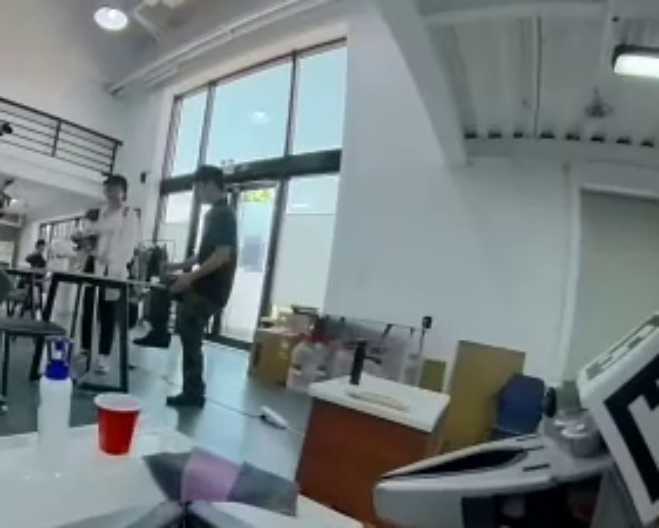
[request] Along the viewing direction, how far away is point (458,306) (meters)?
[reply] Approx. 3.581 meters
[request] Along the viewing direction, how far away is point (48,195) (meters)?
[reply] Approx. 4.967 meters
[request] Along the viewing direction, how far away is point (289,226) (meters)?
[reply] Approx. 4.774 meters
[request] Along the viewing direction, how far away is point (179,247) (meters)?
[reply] Approx. 5.340 meters
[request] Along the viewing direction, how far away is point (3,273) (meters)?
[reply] Approx. 1.156 meters
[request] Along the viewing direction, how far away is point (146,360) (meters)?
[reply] Approx. 2.854 meters
